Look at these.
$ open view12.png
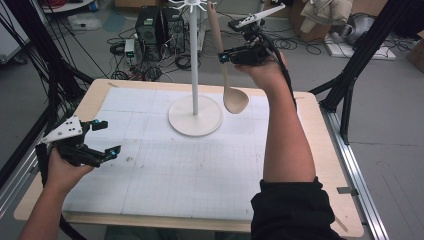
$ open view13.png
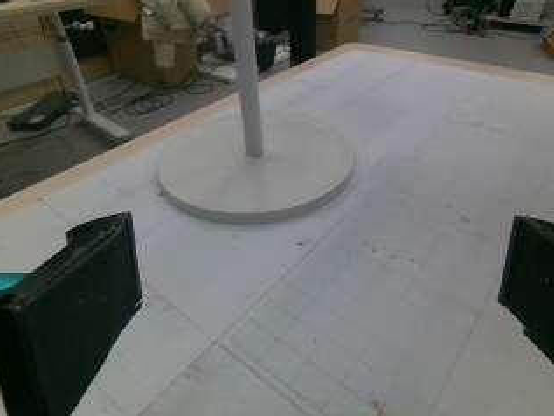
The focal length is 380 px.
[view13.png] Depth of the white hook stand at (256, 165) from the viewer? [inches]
Close to 15.6 inches.
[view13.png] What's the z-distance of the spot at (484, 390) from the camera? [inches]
Roughly 8.5 inches from the viewpoint.
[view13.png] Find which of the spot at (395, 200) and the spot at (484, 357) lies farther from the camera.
Farther: the spot at (395, 200)
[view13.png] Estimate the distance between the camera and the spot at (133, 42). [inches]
90.6 inches, roughly.
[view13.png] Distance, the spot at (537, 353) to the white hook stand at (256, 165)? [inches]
Approximately 11.0 inches.
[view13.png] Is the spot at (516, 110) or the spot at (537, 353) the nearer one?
The spot at (537, 353) is closer to the camera.
